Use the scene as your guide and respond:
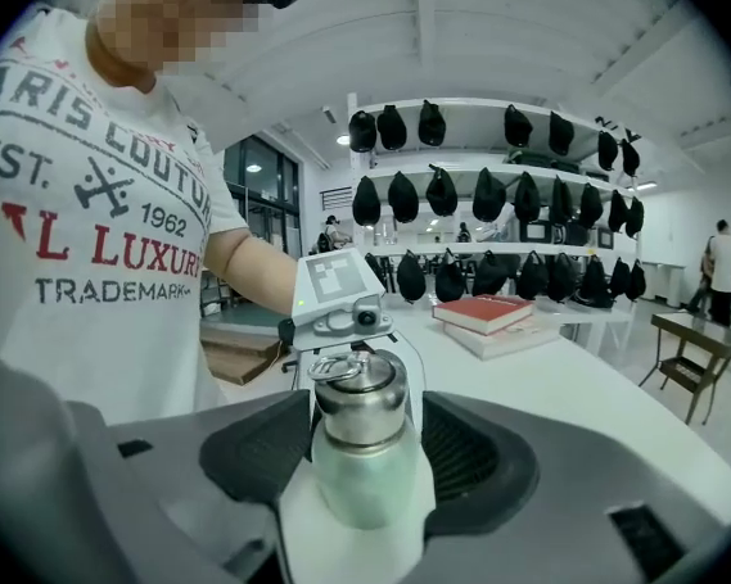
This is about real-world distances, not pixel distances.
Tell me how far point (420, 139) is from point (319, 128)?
516.7 cm

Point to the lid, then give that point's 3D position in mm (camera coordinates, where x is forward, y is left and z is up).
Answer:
[357, 401], at (86, 4, -52)

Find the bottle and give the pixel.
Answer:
[357, 472]

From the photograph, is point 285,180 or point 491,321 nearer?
point 491,321

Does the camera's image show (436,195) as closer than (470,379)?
No

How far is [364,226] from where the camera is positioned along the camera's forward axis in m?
1.01

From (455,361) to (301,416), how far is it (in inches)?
13.43

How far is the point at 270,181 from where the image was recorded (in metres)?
4.61

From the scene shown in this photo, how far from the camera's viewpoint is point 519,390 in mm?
232

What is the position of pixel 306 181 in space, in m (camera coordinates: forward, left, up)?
(5.537, 1.862, 3.503)

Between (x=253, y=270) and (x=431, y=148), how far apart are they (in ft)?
5.36

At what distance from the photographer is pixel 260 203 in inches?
168.49

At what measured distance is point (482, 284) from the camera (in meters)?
0.84

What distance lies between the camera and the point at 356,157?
93.5cm

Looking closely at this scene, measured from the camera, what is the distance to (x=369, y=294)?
7.16 inches

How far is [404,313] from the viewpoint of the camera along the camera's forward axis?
73.5 centimetres

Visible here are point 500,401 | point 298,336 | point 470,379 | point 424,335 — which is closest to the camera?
point 298,336

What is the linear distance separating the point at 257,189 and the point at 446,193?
5.08 metres

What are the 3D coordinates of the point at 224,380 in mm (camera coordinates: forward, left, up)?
(1618, 1447, -901)
